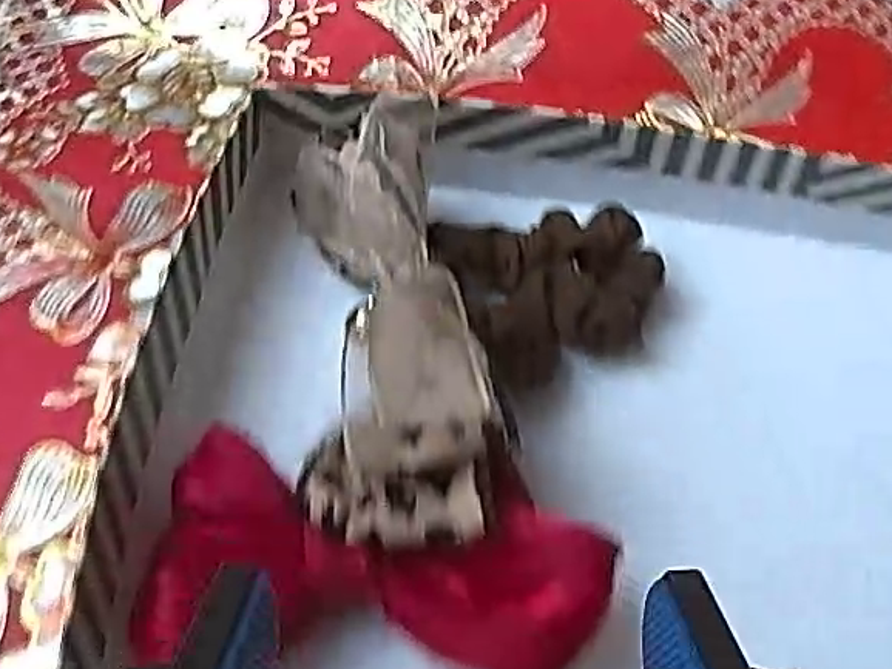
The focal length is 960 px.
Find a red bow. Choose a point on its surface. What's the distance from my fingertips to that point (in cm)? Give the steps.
Where the fingertips would meet: at (453, 619), depth ≈ 13.1 cm
Red bow: at (514, 601), depth ≈ 20.0 cm
Ahead = object depth - fingertip depth = 20.0 - 13.1 = 6.9 cm
Right of the fingertips ≈ 1.3 cm
Down from the fingertips ≈ 1.5 cm
Distance = sqrt(ahead^2 + right^2 + down^2) = sqrt(6.9^2 + 1.3^2 + 1.5^2) = 7.2 cm
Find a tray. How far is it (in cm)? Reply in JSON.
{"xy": [789, 441], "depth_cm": 26.3}
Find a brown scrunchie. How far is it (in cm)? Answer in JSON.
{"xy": [548, 289], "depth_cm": 26.6}
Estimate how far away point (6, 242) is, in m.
0.290
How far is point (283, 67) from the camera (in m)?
0.345
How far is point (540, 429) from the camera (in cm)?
26.0
